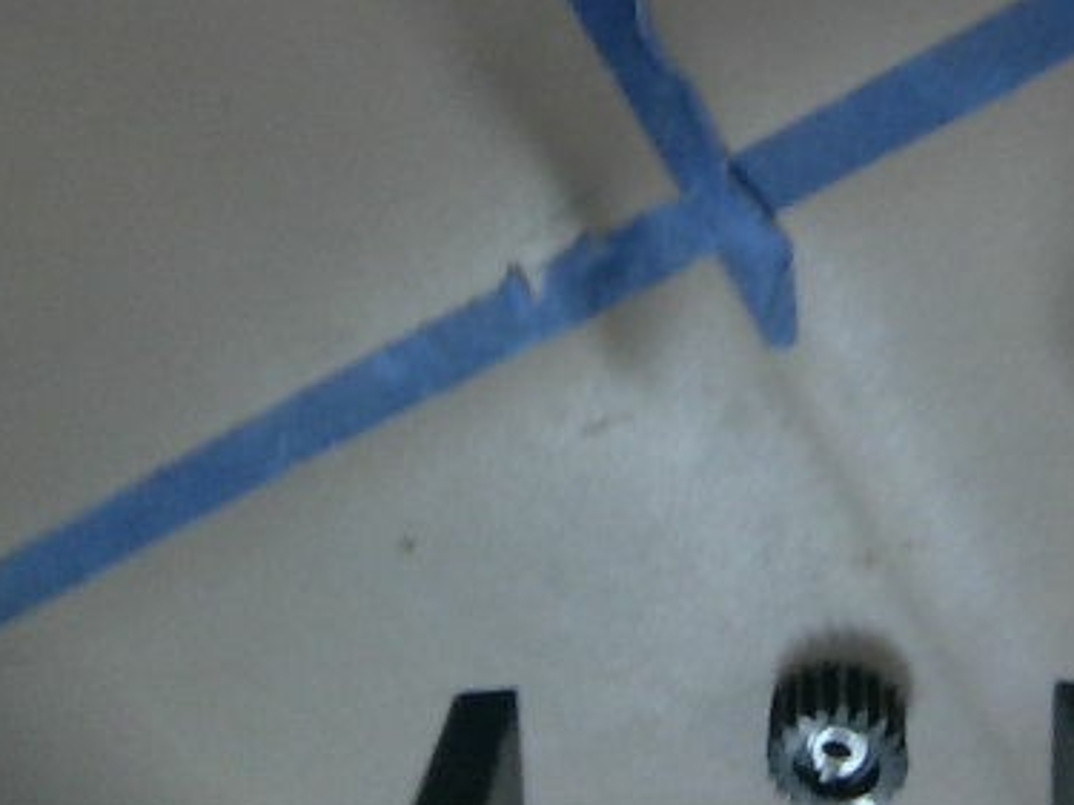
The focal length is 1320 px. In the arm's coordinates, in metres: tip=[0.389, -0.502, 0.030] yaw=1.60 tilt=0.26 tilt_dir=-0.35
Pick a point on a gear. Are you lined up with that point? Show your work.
Gear: at (834, 717)
Where the gripper would land: (792, 574)
Error right in the picture ≈ 0.006 m
Error up in the picture ≈ -0.021 m
Picture right, in the arm's axes = (cos(yaw), sin(yaw)) = (cos(1.60), sin(1.60)) = (-0.029, 1.000)
Picture up, in the arm's axes = (-sin(yaw), cos(yaw)) = (-1.000, -0.029)
Move = error right · picture right + error up · picture up = 0.006 · (-0.029, 1.000) + (-0.021) · (-1.000, -0.029) = (0.021, 0.007) m
Goal = tip + move = (0.389, -0.502) + (0.021, 0.007) = (0.410, -0.495) m
Distance to move = √(0.021² + 0.007²) = 0.022 m
Lined up (within 0.02 m)? 0.022 ≥ 0.02, so no
